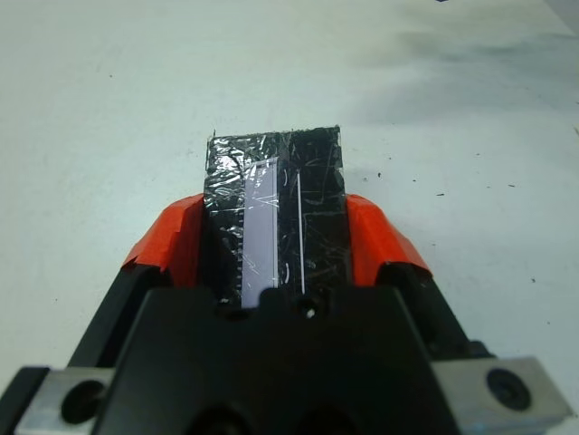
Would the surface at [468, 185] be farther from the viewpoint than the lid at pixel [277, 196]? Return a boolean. true
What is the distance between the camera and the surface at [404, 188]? about 13.5 centimeters
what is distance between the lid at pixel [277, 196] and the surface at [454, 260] about 8.1 centimeters
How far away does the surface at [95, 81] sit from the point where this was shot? about 19.6 centimeters
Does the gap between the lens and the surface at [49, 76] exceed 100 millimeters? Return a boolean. true
